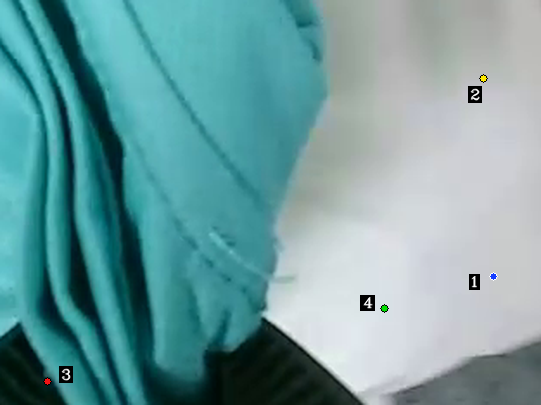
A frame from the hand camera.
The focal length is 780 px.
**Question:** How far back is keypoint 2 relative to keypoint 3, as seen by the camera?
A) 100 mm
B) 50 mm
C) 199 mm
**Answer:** A)

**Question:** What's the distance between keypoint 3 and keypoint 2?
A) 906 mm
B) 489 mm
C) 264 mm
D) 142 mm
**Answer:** D)

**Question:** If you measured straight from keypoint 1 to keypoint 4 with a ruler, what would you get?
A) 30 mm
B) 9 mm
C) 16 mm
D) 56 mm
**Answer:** A)

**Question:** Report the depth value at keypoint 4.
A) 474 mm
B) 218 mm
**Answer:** B)

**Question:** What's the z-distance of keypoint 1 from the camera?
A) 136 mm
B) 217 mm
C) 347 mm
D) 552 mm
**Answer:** B)

